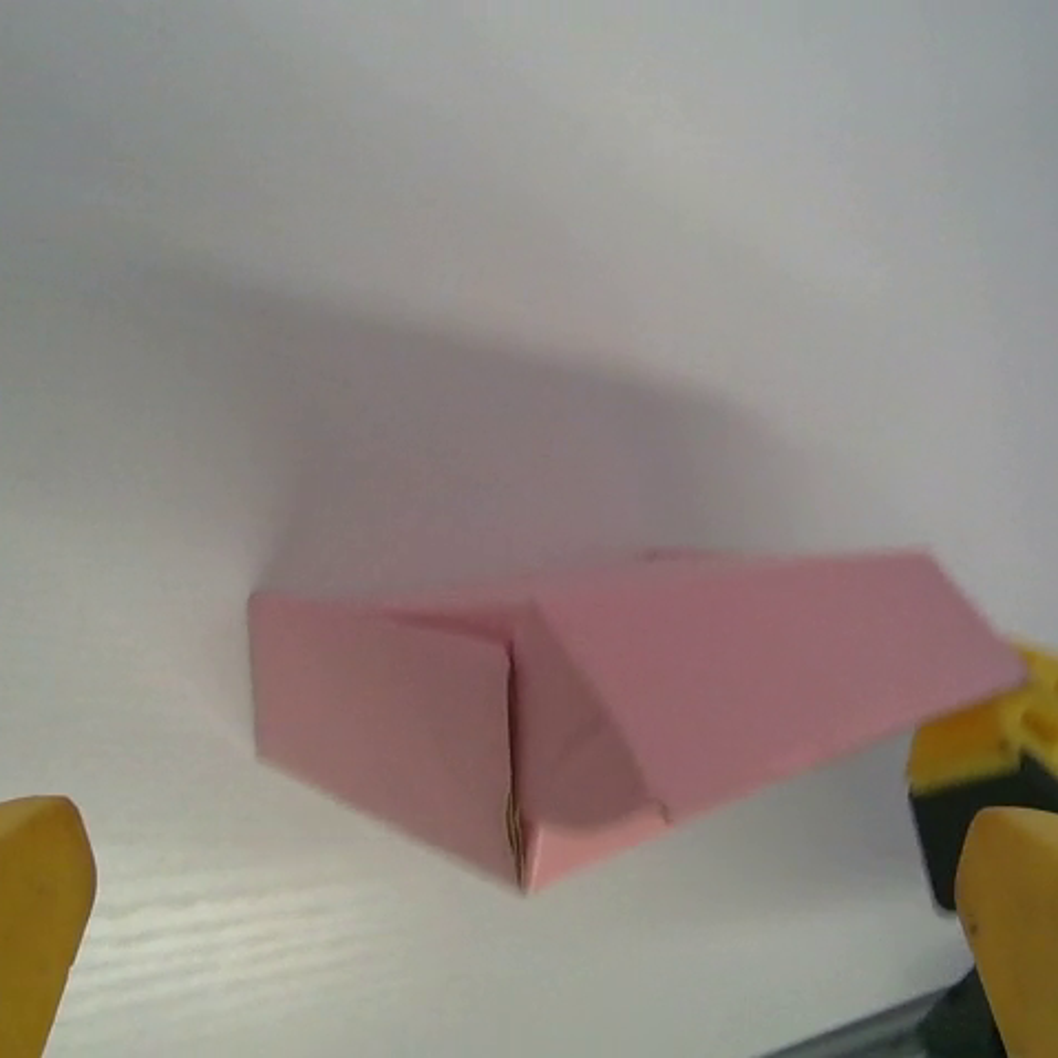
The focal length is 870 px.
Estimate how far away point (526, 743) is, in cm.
13.6
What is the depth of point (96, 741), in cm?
18.3
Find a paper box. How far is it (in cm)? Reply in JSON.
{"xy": [540, 721], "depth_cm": 13.4}
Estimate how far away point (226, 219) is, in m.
0.199
